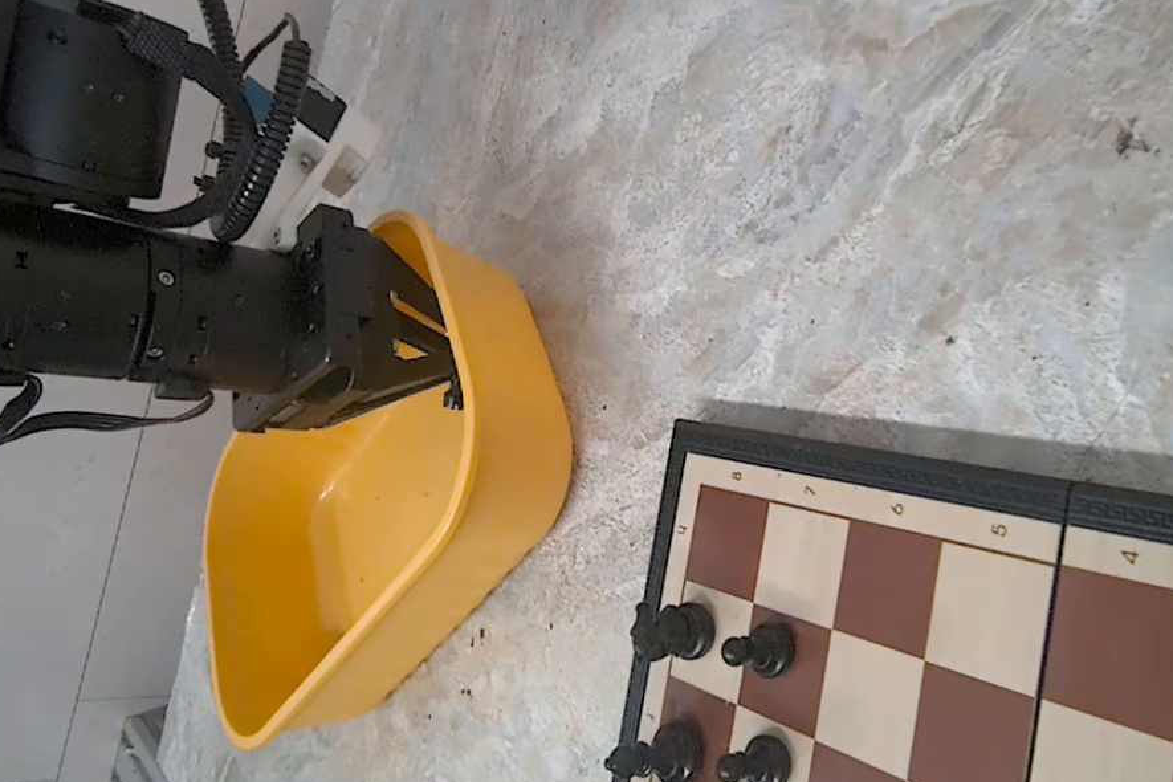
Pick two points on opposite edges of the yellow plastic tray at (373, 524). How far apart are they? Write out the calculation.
Physical size ≈ 25.1 cm
Opposite edges: (226, 730), (519, 292)
Size in the image = √((519 - 226)² + (730 - 292)²) = 527 px
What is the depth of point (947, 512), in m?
0.25
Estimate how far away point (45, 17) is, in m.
0.29
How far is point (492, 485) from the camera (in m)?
0.35
